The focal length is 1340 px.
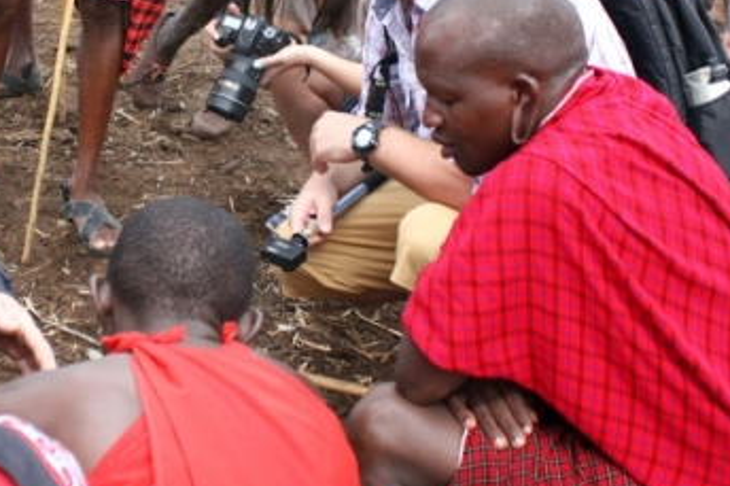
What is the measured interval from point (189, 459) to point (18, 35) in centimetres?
323

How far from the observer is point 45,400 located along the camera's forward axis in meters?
1.91

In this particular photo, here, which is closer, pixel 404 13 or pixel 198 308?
pixel 198 308

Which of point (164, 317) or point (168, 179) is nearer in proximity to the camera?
point (164, 317)

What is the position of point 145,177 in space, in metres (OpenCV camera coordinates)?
(-0.73, -0.22, 4.41)

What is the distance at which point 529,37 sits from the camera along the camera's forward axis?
248 centimetres

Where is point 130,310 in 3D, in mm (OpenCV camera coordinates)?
(-399, 117, 2262)

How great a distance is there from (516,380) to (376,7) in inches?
53.6

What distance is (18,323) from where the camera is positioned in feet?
8.18

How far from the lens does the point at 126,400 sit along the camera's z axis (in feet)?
6.16

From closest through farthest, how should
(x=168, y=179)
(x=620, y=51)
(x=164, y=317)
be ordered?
(x=164, y=317), (x=620, y=51), (x=168, y=179)

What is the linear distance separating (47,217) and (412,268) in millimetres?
1365

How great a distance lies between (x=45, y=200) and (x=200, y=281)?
6.78 ft

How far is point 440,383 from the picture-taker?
2.45 meters

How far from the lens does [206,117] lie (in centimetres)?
472

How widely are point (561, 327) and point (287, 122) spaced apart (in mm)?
1900

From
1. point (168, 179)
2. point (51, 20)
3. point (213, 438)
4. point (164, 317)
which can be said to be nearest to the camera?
point (213, 438)

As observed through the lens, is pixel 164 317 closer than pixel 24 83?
Yes

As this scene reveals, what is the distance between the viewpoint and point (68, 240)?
3.96m

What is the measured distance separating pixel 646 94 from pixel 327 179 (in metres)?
1.16

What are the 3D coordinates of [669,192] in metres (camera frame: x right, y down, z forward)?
(0.51, -0.09, 2.35)

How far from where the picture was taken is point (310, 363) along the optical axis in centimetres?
373

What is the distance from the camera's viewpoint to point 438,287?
238cm
